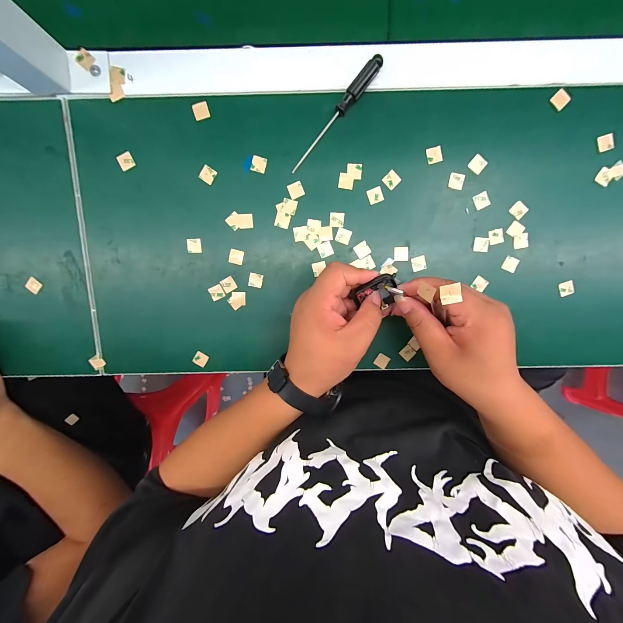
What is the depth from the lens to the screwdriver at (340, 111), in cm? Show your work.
Opposite edges: (381, 55), (292, 174)
True span parallel to the image plane ≈ 15.0 cm
Apparent span = sqrt((381 - 292)^2 + (174 - 55)^2) = 149 px
Focal length ≈ 270 px
Depth = focal length * true span / apparent span = 270 * 15.0 / 149 = 27.2 cm
